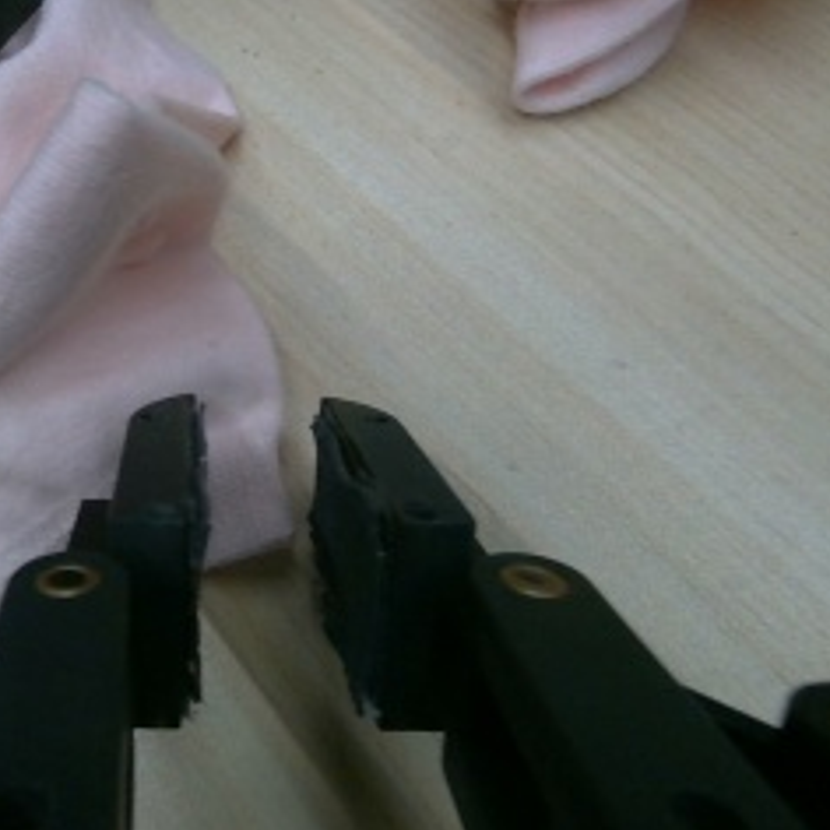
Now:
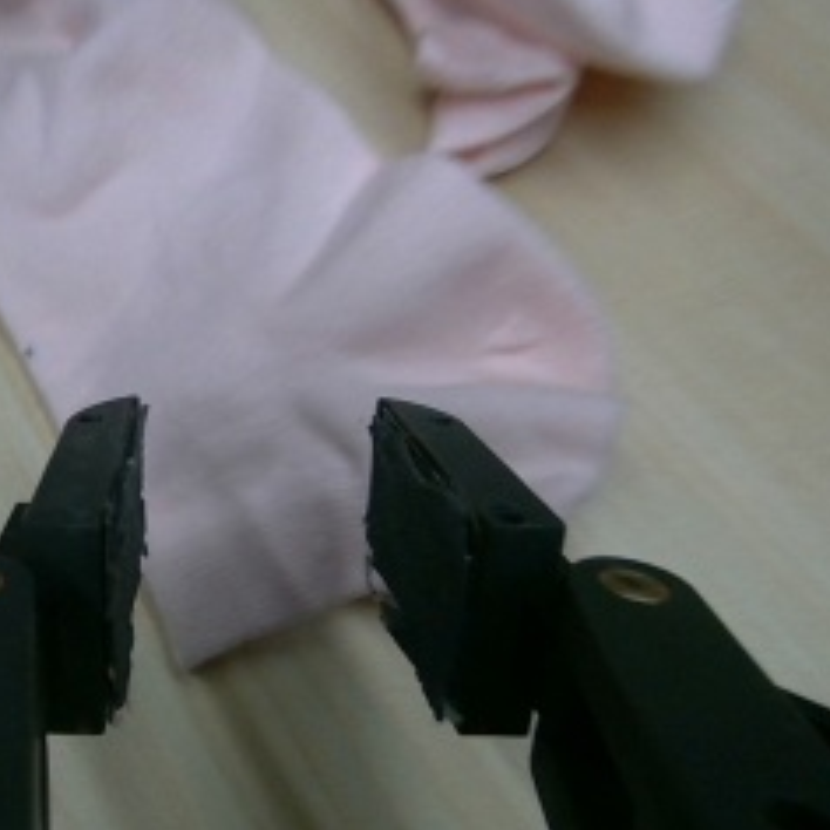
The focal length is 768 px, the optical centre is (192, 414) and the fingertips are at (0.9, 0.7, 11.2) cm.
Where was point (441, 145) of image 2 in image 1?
[532, 72]
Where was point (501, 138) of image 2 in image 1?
[611, 50]
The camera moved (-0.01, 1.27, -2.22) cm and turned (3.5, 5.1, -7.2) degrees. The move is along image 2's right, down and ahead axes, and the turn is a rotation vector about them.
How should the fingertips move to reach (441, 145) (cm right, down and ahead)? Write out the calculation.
In image 1: (532, 72)
Lens distortion: small
Corrected for the turn = (532, 72) rotated by (-3.5, -5.1, 7.2) degrees = (481, 176)
Disparity in x = 481 - 441 = 40 px
Pixels from centre = 481 - 192 = 289 px
Depth = (focal length * move right - pixels from centre * move ahead) / disparity = (768 * (-0.01) - 289 * (-2.22)) / 40 = (-7.68 - (-641.58)) / 40 = 633.9 / 40 = 15.8 cm
Right of the camera = (x - centre x) * depth / focal length = (441 - 192) * 15.8 / 768 = 5.1 cm
Down from the camera = (y - centre y) * depth / focal length = (145 - 414) * 15.8 / 768 = -5.5 cm
From the fingertips = (right, down, depth) - fingertips = (5.1, -5.5, 15.8) - (0.9, 0.7, 11.2) = (4.2, -6.2, 4.6) cm
Would the fingertips close on that exact spot? no
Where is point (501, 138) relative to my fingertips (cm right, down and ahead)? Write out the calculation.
In image 1: (611, 50)
Lens distortion: small
Corrected for the turn = (611, 50) rotated by (-3.5, -5.1, 7.2) degrees = (554, 167)
Disparity in x = 554 - 501 = 53 px
Pixels from centre = 554 - 192 = 362 px
Depth = (focal length * move right - pixels from centre * move ahead) / disparity = (768 * (-0.01) - 362 * (-2.22)) / 53 = (-7.68 - (-803.64)) / 53 = 795.96 / 53 = 15.0 cm
Right of the camera = (x - centre x) * depth / focal length = (501 - 192) * 15.0 / 768 = 6.0 cm
Down from the camera = (y - centre y) * depth / focal length = (138 - 414) * 15.0 / 768 = -5.4 cm
From the fingertips = (right, down, depth) - fingertips = (6.0, -5.4, 15.0) - (0.9, 0.7, 11.2) = (5.1, -6.1, 3.8) cm
Would the fingertips close on that exact spot? no
